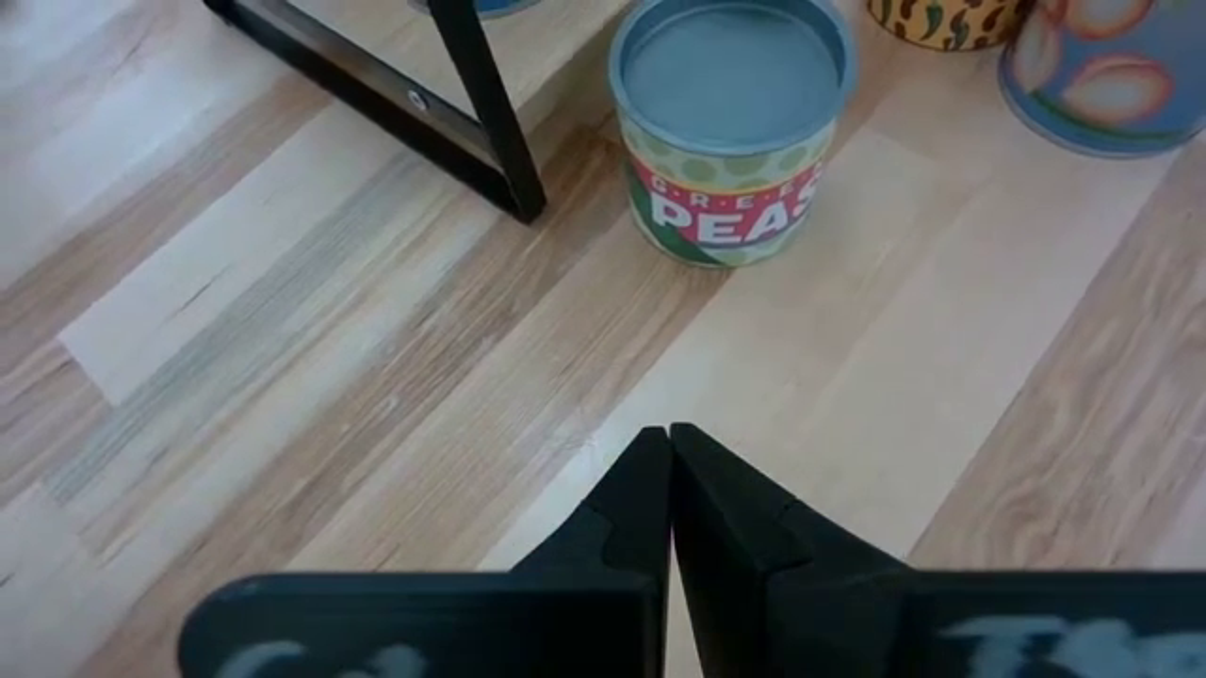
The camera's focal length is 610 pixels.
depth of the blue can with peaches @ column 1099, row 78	7.2 inches
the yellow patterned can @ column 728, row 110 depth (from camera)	6.3 inches
